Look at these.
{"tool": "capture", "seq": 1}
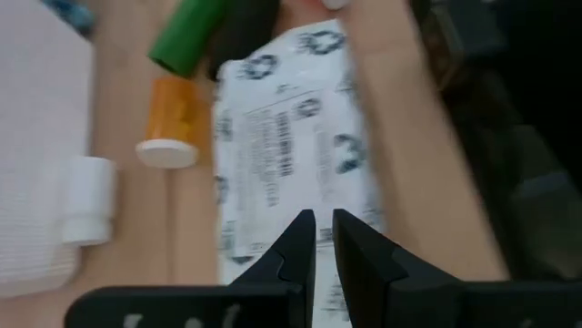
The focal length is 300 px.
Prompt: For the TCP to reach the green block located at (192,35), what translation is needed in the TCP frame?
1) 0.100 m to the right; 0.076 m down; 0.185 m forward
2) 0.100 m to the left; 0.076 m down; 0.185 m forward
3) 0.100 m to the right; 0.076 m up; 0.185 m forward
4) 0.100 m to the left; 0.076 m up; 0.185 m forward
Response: 4

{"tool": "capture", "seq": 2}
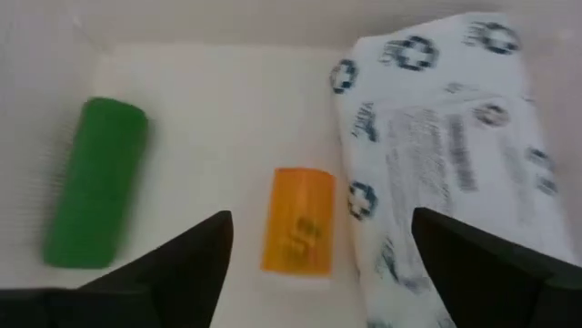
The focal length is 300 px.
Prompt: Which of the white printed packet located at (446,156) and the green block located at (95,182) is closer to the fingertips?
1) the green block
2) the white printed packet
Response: 2

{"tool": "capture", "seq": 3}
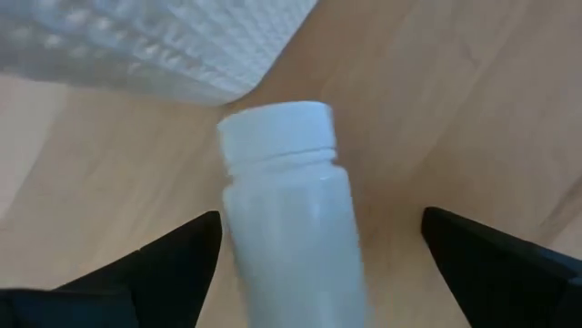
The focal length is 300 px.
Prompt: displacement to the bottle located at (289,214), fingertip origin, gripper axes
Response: 0.011 m to the left; 0.015 m up; 0.024 m back

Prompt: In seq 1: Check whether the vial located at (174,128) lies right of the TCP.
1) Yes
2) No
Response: 2

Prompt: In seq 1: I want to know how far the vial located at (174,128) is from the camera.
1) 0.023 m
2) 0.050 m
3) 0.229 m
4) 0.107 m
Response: 3

